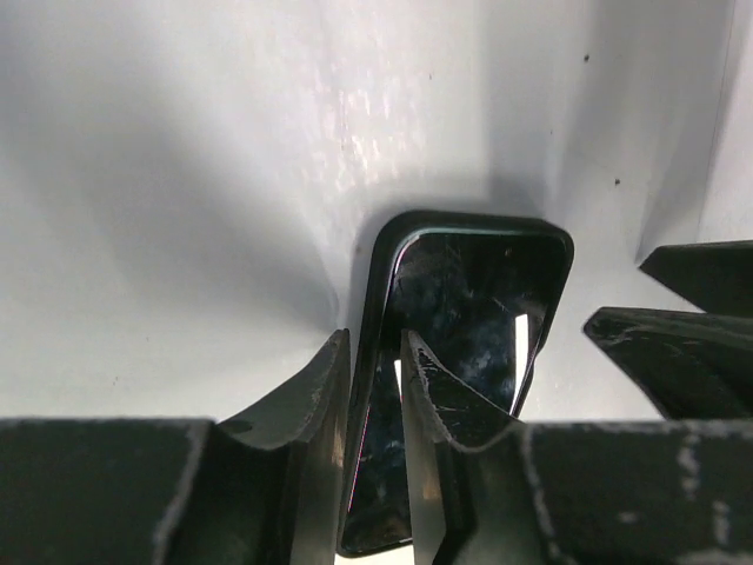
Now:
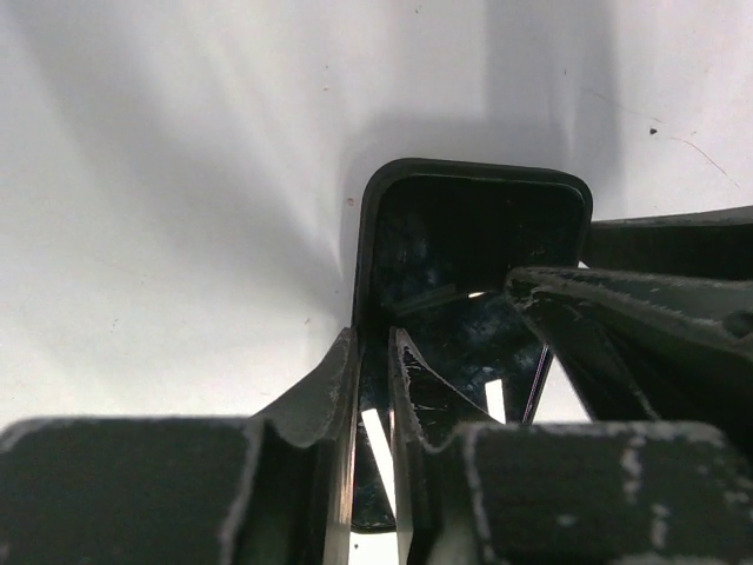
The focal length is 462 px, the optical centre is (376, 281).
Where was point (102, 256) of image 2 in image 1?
[112, 310]
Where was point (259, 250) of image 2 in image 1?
[271, 297]
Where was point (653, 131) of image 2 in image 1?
[617, 181]
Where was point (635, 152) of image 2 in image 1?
[603, 200]
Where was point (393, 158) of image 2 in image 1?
[402, 209]
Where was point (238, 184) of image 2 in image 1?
[255, 236]
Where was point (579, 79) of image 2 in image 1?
[563, 138]
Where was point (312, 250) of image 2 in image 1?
[322, 295]
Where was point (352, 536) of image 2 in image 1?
[341, 556]
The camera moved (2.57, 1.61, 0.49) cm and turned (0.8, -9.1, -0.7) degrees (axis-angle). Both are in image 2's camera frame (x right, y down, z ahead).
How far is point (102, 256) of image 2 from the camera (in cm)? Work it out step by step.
Same point in image 1: (112, 310)
Lens distortion: small
Corrected for the turn = (112, 310) rotated by (-0.8, 9.1, 0.7) degrees = (201, 312)
Shift in x = 201 - 102 = 99 px
Pixels from centre = 201 - 376 = -175 px
Depth = (focal length * move right - pixels from centre * move ahead) / shift = (462 * 2.57 - (-175) * 0.49) / 99 = (1187.34 - (-85.75)) / 99 = 1273.09 / 99 = 12.9 cm
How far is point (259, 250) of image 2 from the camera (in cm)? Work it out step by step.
Same point in image 1: (271, 297)
Lens distortion: small
Corrected for the turn = (271, 297) rotated by (-0.8, 9.1, 0.7) degrees = (346, 302)
Shift in x = 346 - 259 = 87 px
Pixels from centre = 346 - 376 = -30 px
Depth = (focal length * move right - pixels from centre * move ahead) / shift = (462 * 2.57 - (-30) * 0.49) / 87 = (1187.34 - (-14.7)) / 87 = 1202.04 / 87 = 13.8 cm
